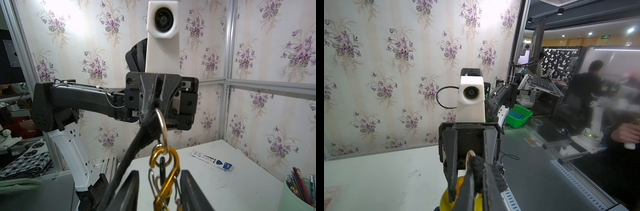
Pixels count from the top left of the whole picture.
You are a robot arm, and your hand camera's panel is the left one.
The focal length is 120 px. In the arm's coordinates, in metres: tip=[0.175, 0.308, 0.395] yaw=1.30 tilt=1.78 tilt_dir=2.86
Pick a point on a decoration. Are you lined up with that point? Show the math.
Decoration: at (164, 168)
Going straight down, the gripper lands at: (158, 176)
Gap right in the picture ≈ 0.006 m
Gap up in the picture ≈ 0.006 m
Picture right, in the arm's axes = (cos(yaw), sin(yaw)) = (cos(1.30), sin(1.30)) = (0.267, 0.964)
Picture up, in the arm's axes = (-sin(yaw), cos(yaw)) = (-0.964, 0.267)
Move = gap right × picture right + gap up × picture up = 0.006 × (0.267, 0.964) + 0.006 × (-0.964, 0.267) = (-0.004, 0.007) m
Goal = tip + move = (0.175, 0.308) + (-0.004, 0.007) = (0.171, 0.315) m
Distance to move = √((-0.004)² + 0.007²) = 0.008 m
Lined up (within 0.02 m)? 0.008 < 0.02, so yes
